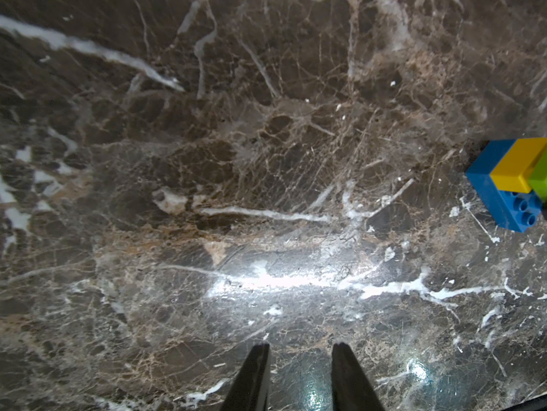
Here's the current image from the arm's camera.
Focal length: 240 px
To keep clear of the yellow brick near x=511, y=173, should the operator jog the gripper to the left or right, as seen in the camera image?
left
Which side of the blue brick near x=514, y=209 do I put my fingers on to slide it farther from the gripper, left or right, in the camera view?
left
